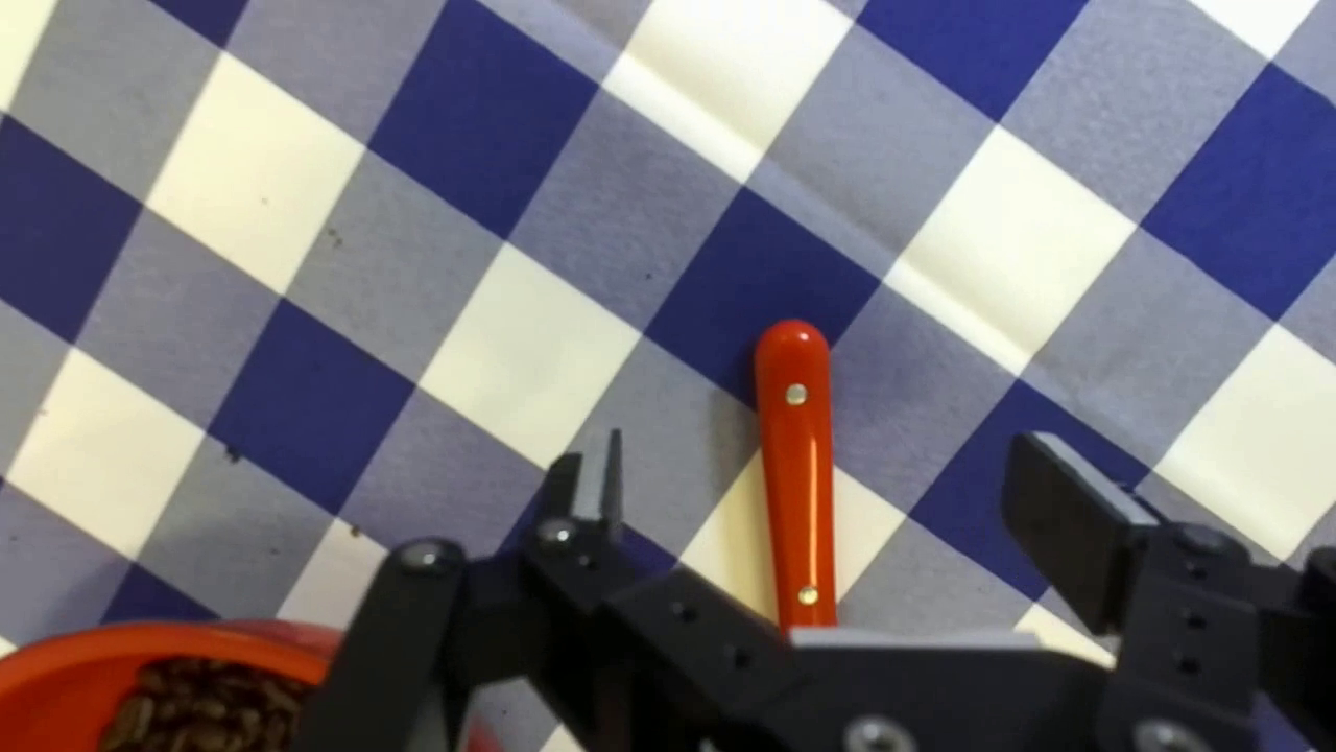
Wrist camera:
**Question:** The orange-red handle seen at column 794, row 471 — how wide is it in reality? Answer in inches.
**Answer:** I'd estimate 0.6 in.

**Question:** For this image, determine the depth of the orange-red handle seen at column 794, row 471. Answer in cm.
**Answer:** The depth is 18.1 cm.

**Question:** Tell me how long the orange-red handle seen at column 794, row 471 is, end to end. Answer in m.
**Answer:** 0.076 m end to end.

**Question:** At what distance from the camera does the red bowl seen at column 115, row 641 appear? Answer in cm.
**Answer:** It's 14.9 cm away.

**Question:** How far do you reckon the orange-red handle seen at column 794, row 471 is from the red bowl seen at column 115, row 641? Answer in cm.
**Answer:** The distance is about 14.4 cm.

